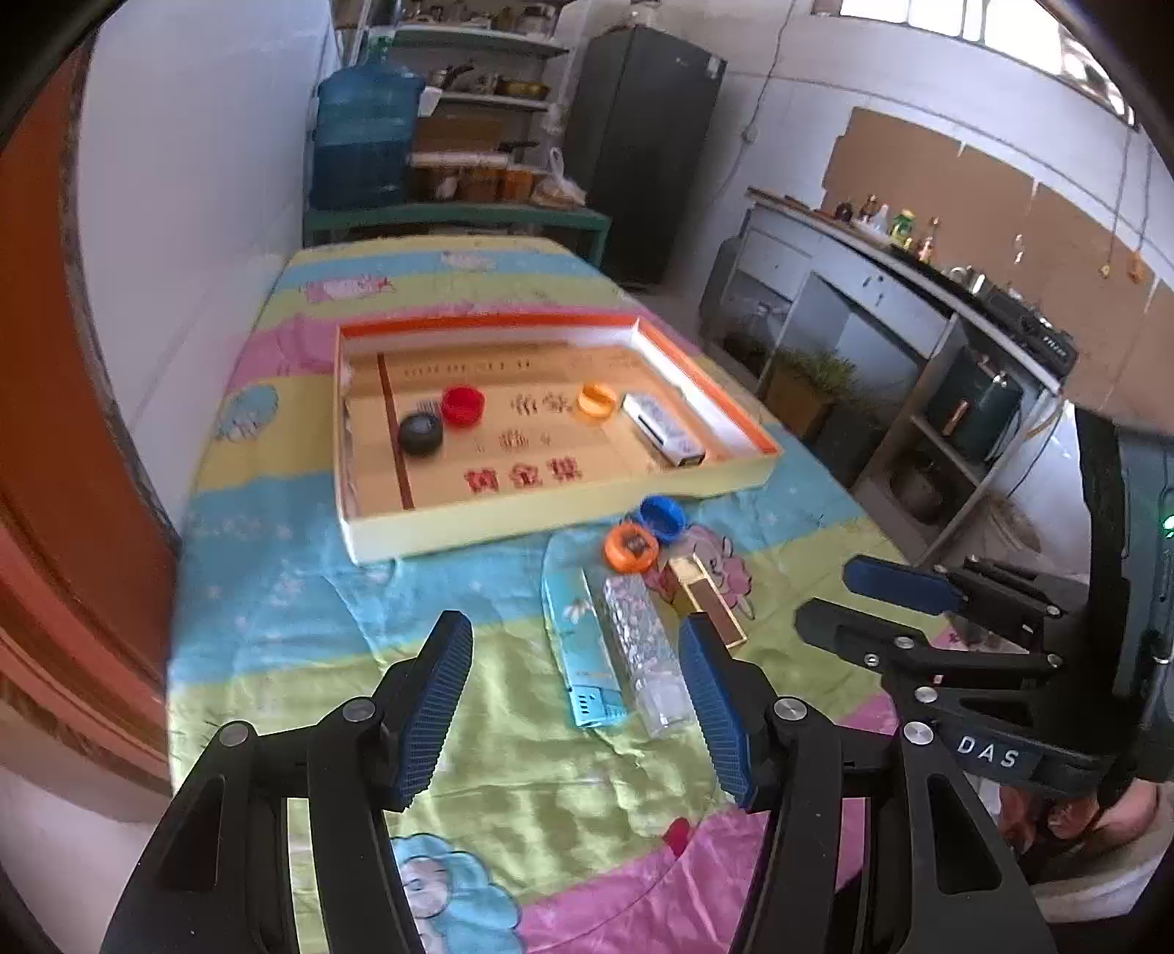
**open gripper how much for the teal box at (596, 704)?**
approximately 2.3 cm

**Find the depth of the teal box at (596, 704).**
approximately 18.2 cm

